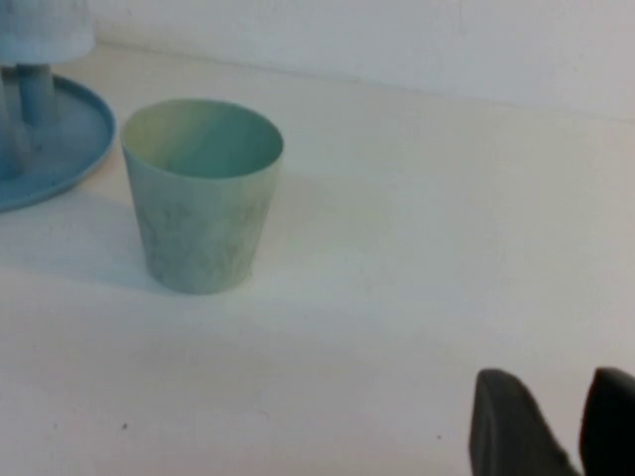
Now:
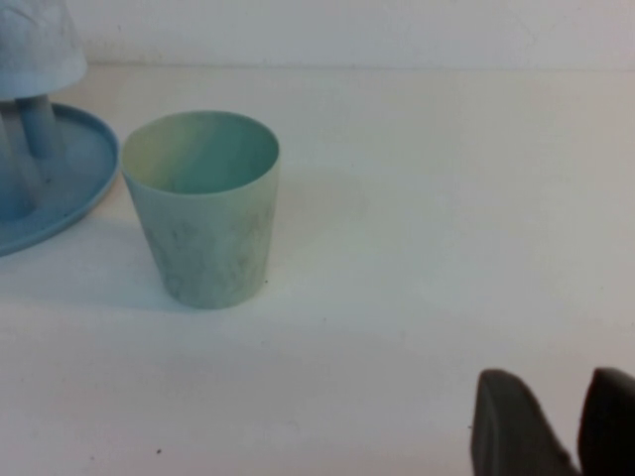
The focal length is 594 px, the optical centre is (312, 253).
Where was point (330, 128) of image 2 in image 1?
[327, 135]
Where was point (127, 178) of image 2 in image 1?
[127, 152]
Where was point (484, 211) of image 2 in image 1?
[469, 233]
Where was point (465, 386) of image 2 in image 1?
[437, 398]
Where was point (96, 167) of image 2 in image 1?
[90, 142]
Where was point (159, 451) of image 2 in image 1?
[124, 426]
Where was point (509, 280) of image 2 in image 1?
[487, 301]
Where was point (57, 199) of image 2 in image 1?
[47, 169]
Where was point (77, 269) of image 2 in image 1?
[61, 240]
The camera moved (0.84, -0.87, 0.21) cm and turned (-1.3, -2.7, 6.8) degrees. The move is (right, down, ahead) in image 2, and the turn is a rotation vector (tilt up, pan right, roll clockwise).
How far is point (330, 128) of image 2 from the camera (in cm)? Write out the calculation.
In image 1: (327, 135)
Lens distortion: small
Without the rotation = (327, 135) rotated by (1.3, 2.7, -6.8) degrees = (340, 118)
Disparity in x = 340 - 330 = 10 px
Pixels from centre = 340 - 312 = 28 px
Depth = (focal length * move right - pixels from centre * move ahead) / disparity = (594 * 0.84 - 28 * 0.21) / 10 = (498.96 - 5.88) / 10 = 493.08 / 10 = 49.3 cm
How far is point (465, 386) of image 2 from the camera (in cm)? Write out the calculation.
In image 1: (437, 398)
Lens distortion: small
Without the rotation = (437, 398) rotated by (1.3, 2.7, -6.8) degrees = (481, 368)
Disparity in y = 368 - 386 = -18 px
Pixels from centre = 368 - 253 = 115 px
Depth = (focal length * move down - pixels from centre * move ahead) / disparity = (594 * (-0.87) - 115 * 0.21) / (-18) = (-516.78 - 24.15) / (-18) = -540.93 / (-18) = 30.1 cm
